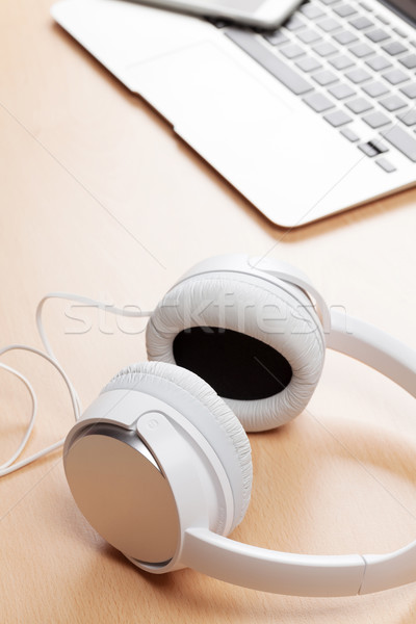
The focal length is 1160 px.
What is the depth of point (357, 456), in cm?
61.9
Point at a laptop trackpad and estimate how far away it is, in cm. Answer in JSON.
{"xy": [207, 91], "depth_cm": 77.9}
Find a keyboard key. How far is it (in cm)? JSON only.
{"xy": [269, 61], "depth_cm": 79.4}
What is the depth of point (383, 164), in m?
0.73
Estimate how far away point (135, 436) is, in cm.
54.5
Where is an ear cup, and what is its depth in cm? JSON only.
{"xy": [242, 342], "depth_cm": 60.1}
